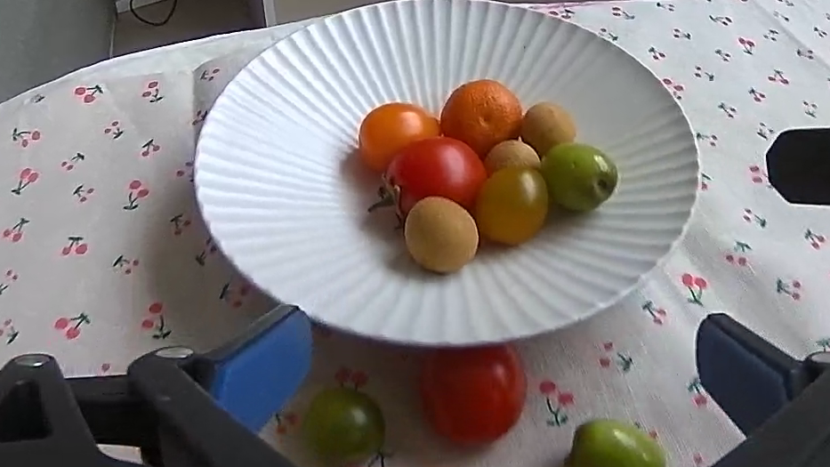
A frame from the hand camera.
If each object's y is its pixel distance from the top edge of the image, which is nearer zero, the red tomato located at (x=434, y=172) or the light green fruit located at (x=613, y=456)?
the red tomato
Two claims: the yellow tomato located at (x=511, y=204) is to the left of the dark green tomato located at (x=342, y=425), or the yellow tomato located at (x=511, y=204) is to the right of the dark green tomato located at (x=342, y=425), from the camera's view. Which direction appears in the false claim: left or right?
left
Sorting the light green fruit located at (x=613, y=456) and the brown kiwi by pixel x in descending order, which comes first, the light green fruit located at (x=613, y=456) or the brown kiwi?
the light green fruit
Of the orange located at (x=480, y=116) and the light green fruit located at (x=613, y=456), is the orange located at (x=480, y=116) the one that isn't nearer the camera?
yes
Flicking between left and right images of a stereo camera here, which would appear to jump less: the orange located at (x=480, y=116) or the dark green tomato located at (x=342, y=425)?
the orange
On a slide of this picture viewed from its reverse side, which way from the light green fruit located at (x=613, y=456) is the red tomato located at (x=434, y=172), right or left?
right
